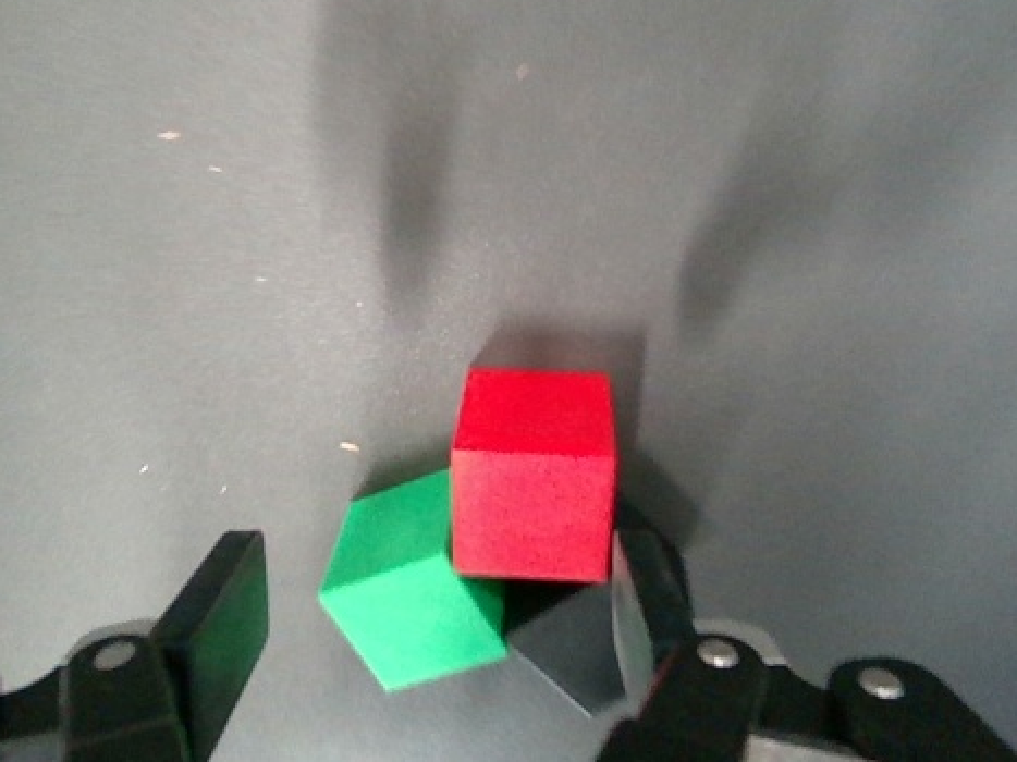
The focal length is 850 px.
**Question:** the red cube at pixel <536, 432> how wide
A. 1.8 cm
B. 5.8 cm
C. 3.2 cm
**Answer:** C

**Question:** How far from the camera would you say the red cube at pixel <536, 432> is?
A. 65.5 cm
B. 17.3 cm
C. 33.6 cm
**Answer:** B

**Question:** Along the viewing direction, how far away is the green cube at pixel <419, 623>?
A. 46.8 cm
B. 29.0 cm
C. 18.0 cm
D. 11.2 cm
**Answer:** C

